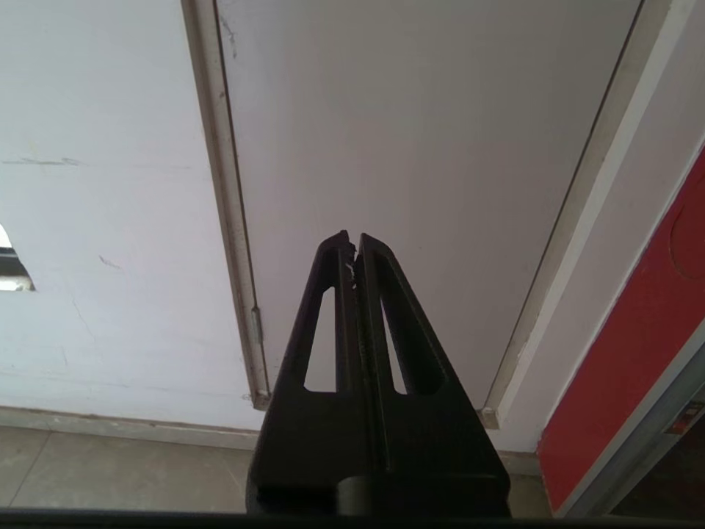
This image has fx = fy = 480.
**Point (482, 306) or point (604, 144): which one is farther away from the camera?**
Point (482, 306) is further.

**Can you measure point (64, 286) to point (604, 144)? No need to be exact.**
Roughly 93 centimeters.

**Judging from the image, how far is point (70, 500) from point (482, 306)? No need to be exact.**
Around 105 centimeters.

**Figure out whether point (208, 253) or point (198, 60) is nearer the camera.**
Point (198, 60), by the look of it.

